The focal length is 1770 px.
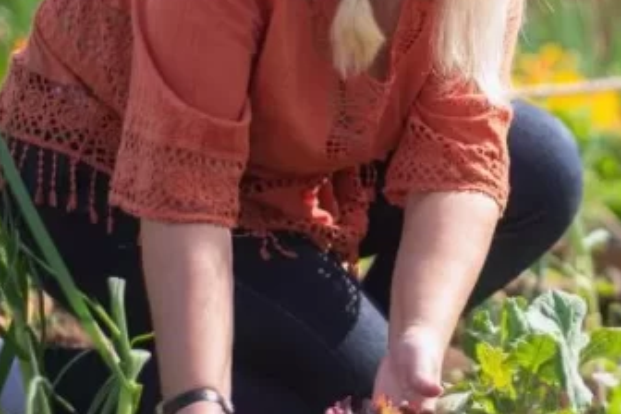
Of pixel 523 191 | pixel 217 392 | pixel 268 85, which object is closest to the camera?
pixel 217 392

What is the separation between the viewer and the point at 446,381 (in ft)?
10.5

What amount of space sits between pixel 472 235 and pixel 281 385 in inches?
16.4

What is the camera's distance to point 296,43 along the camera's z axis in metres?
2.28

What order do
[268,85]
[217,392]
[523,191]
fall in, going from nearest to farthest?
[217,392] → [268,85] → [523,191]

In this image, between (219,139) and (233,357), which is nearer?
(219,139)

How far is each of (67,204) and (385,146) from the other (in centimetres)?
46

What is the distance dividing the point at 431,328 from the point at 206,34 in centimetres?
45

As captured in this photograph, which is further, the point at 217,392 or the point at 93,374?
the point at 93,374

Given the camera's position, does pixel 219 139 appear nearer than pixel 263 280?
Yes

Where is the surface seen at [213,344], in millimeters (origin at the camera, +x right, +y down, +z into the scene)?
(-107, 153, 1964)

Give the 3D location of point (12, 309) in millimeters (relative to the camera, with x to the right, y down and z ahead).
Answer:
(-323, 111, 1934)

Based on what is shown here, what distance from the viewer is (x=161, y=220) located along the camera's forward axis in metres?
2.05

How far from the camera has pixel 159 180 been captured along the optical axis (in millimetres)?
2051

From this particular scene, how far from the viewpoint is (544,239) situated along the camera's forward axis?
284cm

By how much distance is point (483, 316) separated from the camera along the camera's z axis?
2.17 metres

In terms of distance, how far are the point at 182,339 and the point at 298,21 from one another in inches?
20.0

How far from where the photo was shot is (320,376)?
252 centimetres

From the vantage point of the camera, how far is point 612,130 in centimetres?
561

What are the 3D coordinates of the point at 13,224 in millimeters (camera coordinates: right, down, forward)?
(-350, 21, 2108)

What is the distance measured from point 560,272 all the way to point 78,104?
1.81 meters

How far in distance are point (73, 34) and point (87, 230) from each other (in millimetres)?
285

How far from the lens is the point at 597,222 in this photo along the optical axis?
183 inches
